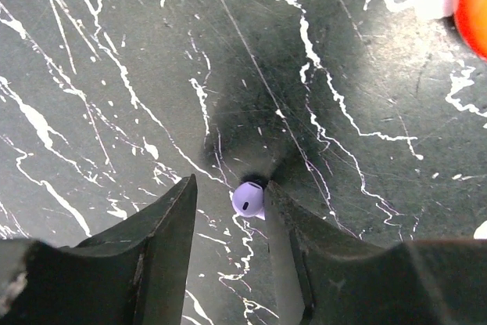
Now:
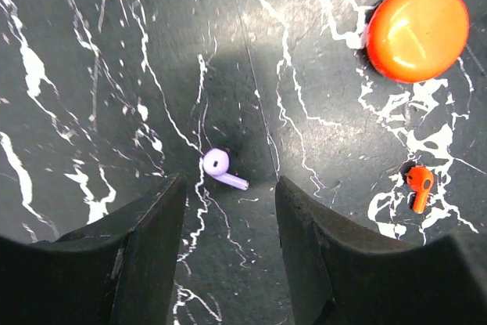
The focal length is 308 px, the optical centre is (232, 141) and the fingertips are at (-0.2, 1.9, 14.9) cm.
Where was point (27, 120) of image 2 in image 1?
[56, 169]
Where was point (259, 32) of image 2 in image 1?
[262, 28]
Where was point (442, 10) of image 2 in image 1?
out of view
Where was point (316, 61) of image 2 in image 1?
[362, 54]
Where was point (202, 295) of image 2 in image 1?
[268, 306]
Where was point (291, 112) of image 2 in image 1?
[335, 130]
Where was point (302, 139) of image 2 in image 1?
[356, 161]
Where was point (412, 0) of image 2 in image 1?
out of view
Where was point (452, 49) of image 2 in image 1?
out of view
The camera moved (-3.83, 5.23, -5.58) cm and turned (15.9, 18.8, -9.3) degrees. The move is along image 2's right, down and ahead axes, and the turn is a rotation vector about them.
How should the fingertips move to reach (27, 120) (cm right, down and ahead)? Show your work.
Same point in image 1: (56, 169)
Lens distortion: small
Without the rotation = (56, 169) rotated by (-15.9, -18.8, 9.3) degrees = (-149, 233)
Shift in x = -149 - 27 = -176 px
Pixels from centre = -149 - 232 = -381 px
Depth = (focal length * move right - pixels from centre * move ahead) / shift = (308 * (-3.83) - (-381) * (-5.58)) / (-176) = (-1179.64 - 2125.98) / (-176) = -3305.62 / (-176) = 18.8 cm
Right of the camera: about -12.7 cm
Down from the camera: about -1.3 cm
From the fingertips = (right, down, depth) - fingertips = (-12.7, -1.3, 18.8) - (-0.2, 1.9, 14.9) = (-12.5, -3.2, 3.9) cm
Would closing now pinch that exact spot? no
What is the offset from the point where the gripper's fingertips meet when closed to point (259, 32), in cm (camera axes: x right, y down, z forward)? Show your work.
Same point in image 1: (262, 28)
Lens distortion: small
Without the rotation = (262, 28) rotated by (-15.9, -18.8, 9.3) degrees = (171, 115)
Shift in x = 171 - 259 = -88 px
Pixels from centre = 171 - 232 = -61 px
Depth = (focal length * move right - pixels from centre * move ahead) / shift = (308 * (-3.83) - (-61) * (-5.58)) / (-88) = (-1179.64 - 340.38) / (-88) = -1520.02 / (-88) = 17.3 cm
Right of the camera = (x - centre x) * depth / focal length = (259 - 232) * 17.3 / 308 = 1.5 cm
Down from the camera = (y - centre y) * depth / focal length = (32 - 141) * 17.3 / 308 = -6.1 cm
From the fingertips = (right, down, depth) - fingertips = (1.5, -6.1, 17.3) - (-0.2, 1.9, 14.9) = (1.7, -8.0, 2.4) cm
Would closing now pinch that exact spot? no
